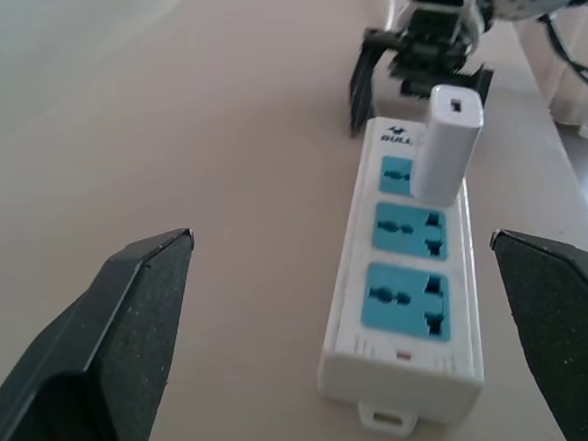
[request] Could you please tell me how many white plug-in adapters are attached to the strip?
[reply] There is one white adapter attached.
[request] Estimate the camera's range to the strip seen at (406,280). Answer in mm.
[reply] Approximately 182 mm
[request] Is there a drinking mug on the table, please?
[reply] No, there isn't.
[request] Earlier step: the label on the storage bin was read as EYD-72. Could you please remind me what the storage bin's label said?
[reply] It said EYD-72.
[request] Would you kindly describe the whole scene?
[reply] A white power strip with blue socket panels lies on a plain, light-coloured surface, with a white adapter plugged into it. Dark gripper fingers show at the left and right edges, and a blurry black and silver robotic device is at the top.
